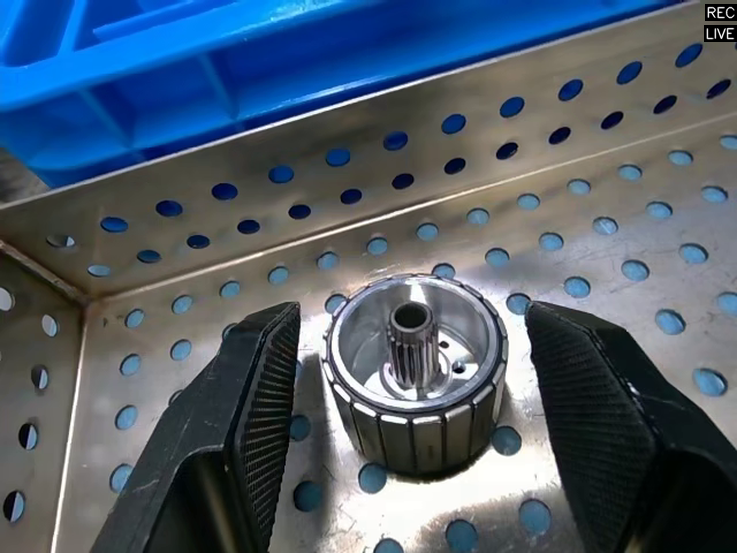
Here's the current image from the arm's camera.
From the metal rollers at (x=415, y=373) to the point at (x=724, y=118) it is 5.0 in.
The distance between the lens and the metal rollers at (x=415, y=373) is 3.4 in.
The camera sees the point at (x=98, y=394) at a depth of 4.7 in.
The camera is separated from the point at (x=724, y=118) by 5.3 in.
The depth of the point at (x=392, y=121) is 4.4 in.
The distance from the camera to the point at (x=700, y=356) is 3.9 in.
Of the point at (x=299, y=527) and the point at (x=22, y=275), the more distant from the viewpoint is the point at (x=22, y=275).
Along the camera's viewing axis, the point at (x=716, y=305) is 4.2 in out.
